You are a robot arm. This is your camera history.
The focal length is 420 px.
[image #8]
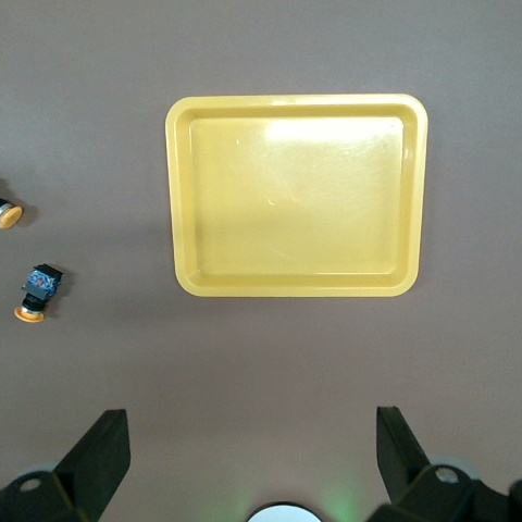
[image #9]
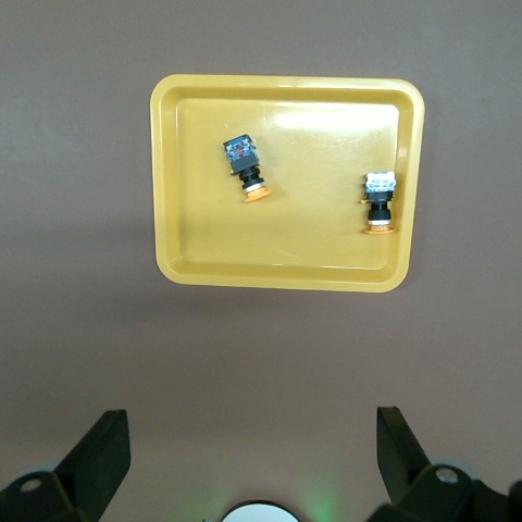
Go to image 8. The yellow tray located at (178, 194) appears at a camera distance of 0.560 metres.
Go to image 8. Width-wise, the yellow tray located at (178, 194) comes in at 0.333 metres.
